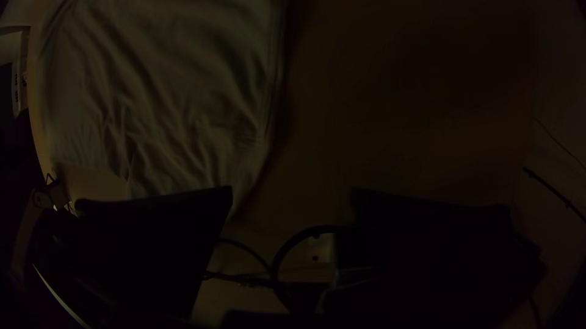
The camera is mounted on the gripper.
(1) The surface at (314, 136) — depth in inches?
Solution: approximately 6.8in
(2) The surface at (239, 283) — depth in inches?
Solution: approximately 9.9in
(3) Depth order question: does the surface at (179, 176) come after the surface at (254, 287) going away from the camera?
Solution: no
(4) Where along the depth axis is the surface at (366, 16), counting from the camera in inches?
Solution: approximately 5.4in
